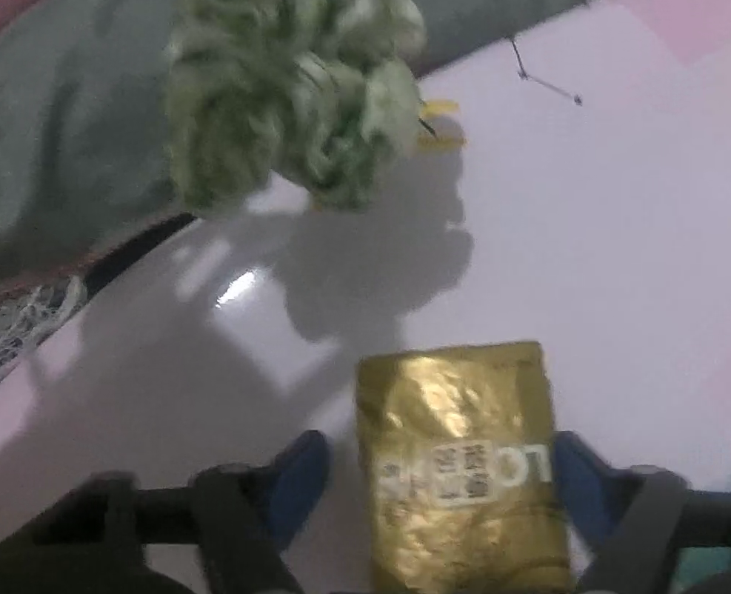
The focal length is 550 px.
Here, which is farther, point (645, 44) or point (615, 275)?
point (645, 44)

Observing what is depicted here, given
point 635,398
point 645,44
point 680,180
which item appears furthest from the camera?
point 645,44

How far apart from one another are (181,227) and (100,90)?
0.074 m

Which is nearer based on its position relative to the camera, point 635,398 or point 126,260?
point 635,398

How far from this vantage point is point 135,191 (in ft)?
0.718

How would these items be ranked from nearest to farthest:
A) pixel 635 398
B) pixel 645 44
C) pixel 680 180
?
pixel 635 398
pixel 680 180
pixel 645 44

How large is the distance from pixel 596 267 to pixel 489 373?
89 mm

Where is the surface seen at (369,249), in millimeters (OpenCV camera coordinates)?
(1, -18, 208)

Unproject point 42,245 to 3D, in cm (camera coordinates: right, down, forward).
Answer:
(-13.7, -2.2, 20.5)

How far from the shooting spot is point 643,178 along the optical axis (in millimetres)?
203

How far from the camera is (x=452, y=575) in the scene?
111mm

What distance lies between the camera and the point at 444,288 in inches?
7.79

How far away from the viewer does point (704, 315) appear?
0.179m

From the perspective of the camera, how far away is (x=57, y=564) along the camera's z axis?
0.058 meters

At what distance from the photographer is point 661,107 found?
0.214m

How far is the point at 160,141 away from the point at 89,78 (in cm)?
5.0

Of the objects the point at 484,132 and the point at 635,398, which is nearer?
the point at 635,398

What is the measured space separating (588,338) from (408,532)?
103 millimetres

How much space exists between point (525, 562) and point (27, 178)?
235 millimetres

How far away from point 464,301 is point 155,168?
0.458ft

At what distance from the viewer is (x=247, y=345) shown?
7.99 inches

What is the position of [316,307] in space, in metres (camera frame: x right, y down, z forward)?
(-0.018, 0.004, 0.203)

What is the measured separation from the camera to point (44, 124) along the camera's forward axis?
0.213m
